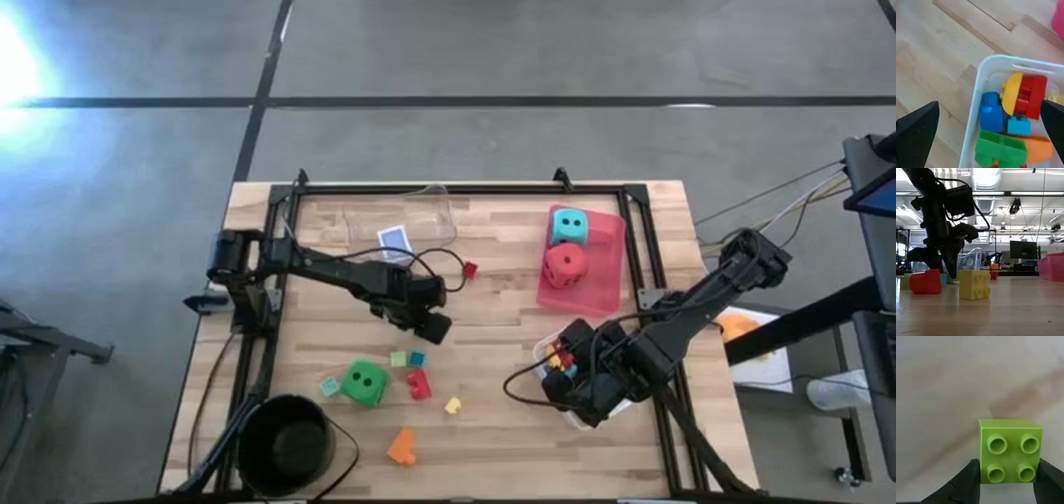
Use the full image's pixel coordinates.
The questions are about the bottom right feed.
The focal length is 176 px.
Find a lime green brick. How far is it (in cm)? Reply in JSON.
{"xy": [1010, 450], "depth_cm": 8.8}
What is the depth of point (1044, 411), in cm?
11.2
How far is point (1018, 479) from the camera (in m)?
0.094
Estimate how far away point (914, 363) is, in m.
0.083
